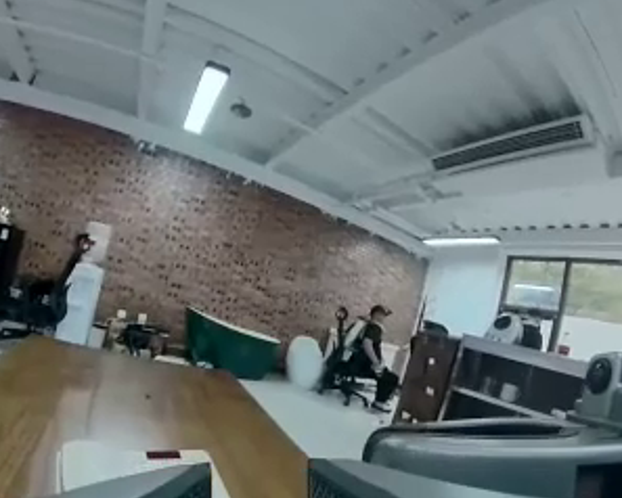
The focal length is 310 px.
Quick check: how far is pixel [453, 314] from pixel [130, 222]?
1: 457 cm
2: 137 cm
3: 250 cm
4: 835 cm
1: 457 cm

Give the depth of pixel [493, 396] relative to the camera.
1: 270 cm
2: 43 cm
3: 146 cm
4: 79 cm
3: 146 cm

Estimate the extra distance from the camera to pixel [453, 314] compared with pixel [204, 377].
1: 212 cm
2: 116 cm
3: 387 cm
3: 387 cm

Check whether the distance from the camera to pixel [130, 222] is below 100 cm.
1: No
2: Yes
1: No

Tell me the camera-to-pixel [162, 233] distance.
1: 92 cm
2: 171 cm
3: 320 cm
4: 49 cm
3: 320 cm

